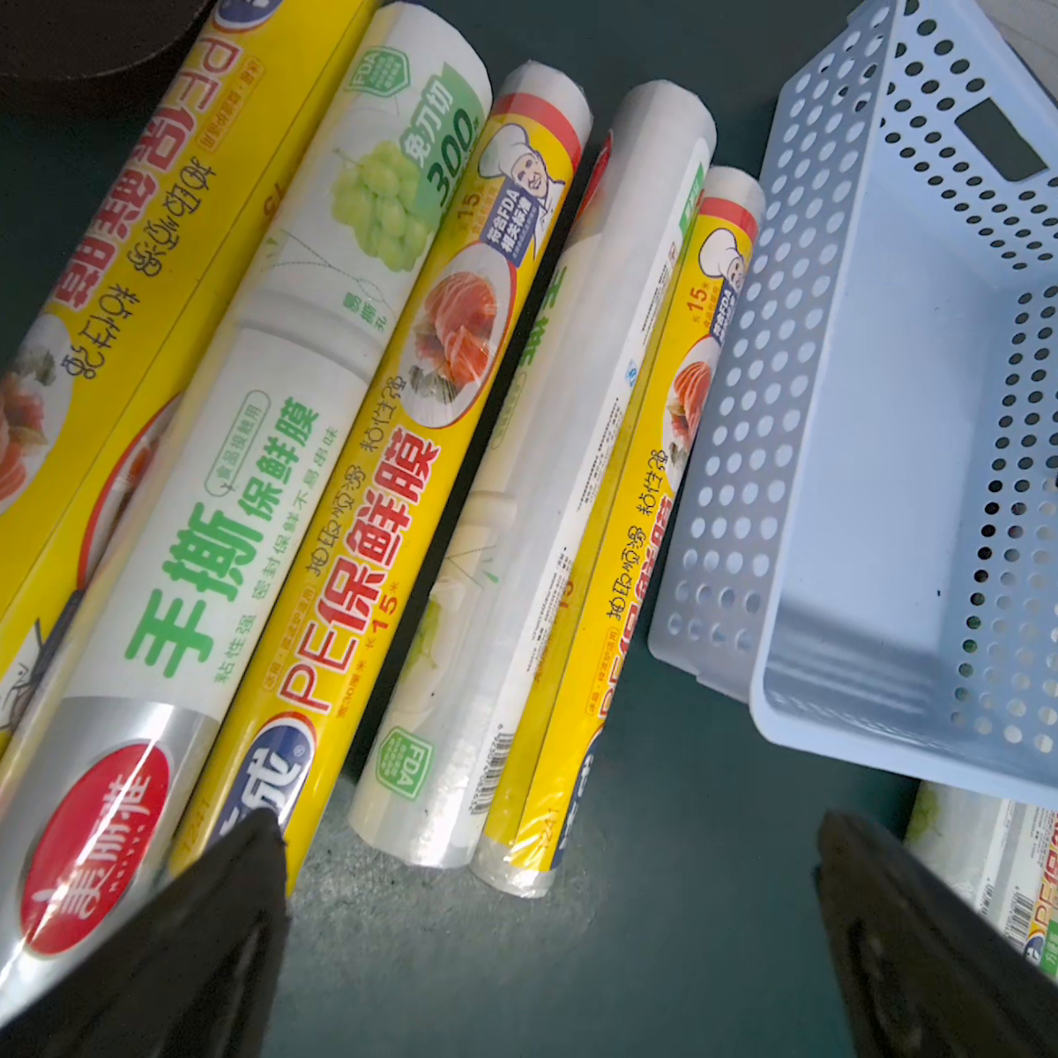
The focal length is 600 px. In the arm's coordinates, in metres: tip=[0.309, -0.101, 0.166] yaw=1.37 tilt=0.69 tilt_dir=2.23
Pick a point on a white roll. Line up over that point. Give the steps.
White roll: at (449, 725)
Spot straight below the gripper: (387, 679)
Error right in the image ≈ 0.018 m
Error up in the image ≈ -0.014 m
Image right, in the arm's axes = (cos(yaw), sin(yaw)) = (cos(1.37), sin(1.37)) = (0.199, 0.980)
Image up, in the arm's axes = (-sin(yaw), cos(yaw)) = (-0.980, 0.199)
Move = error right × image right + error up × image up = 0.018 × (0.199, 0.980) + (-0.014) × (-0.980, 0.199) = (0.017, 0.015) m
Goal = tip + move = (0.309, -0.101) + (0.017, 0.015) = (0.326, -0.086) m
Length of the move = √(0.017² + 0.015²) = 0.023 m
Lined up before moving (within 0.02 m)? 0.023 ≥ 0.02, so no
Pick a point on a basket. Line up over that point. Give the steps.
Basket: at (890, 567)
Spot straight below the gripper: (387, 679)
Error right in the image ≈ 0.319 m
Error up in the image ≈ 0.026 m
Image right, in the arm's axes = (cos(yaw), sin(yaw)) = (cos(1.37), sin(1.37)) = (0.199, 0.980)
Image up, in the arm's axes = (-sin(yaw), cos(yaw)) = (-0.980, 0.199)
Move = error right × image right + error up × image up = 0.319 × (0.199, 0.980) + 0.026 × (-0.980, 0.199) = (0.038, 0.318) m
Goal = tip + move = (0.309, -0.101) + (0.038, 0.318) = (0.347, 0.217) m
Length of the move = √(0.038² + 0.318²) = 0.320 m
Lined up before moving (within 0.02 m)? 0.320 ≥ 0.02, so no
